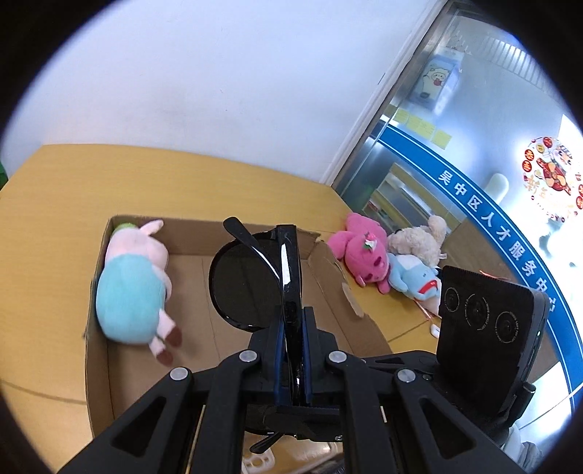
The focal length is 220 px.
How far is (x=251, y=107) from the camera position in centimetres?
67.9

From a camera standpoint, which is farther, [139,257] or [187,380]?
[139,257]

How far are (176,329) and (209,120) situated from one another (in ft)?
2.385

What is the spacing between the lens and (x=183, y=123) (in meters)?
0.621

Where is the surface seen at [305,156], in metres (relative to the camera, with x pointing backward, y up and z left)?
(-0.938, 0.431, -0.055)

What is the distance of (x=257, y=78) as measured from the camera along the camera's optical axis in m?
0.599

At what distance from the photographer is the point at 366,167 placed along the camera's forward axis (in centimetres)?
100.9

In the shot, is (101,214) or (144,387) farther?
(101,214)

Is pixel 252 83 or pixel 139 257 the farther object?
pixel 252 83

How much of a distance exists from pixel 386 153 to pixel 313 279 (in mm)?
756

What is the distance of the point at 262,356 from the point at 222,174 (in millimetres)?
717

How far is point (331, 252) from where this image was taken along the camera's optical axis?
19.29 inches

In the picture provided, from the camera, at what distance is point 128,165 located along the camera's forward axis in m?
0.497

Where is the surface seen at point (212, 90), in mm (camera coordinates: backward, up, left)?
(-573, 550, 272)

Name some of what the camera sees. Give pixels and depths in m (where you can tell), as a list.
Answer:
- bench (66, 204)
- plush pig (131, 288): 0.195 m
- open cardboard box (328, 303): 0.476 m
- folded sunglasses (248, 288): 0.122 m

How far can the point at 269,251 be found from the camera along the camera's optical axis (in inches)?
4.85

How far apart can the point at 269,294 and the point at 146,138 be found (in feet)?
2.675

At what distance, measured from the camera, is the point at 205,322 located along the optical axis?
1.042 feet
